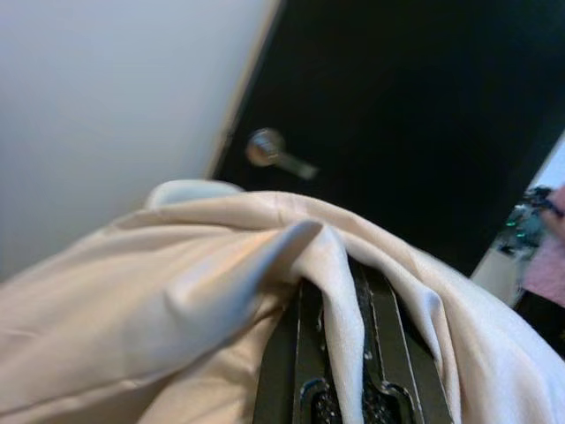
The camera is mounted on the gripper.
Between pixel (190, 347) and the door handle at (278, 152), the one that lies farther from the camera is the door handle at (278, 152).
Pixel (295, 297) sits 8cm from the camera.
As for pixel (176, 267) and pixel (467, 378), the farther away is pixel (176, 267).
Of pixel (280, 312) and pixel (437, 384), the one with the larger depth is pixel (280, 312).
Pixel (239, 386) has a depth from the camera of 8cm.
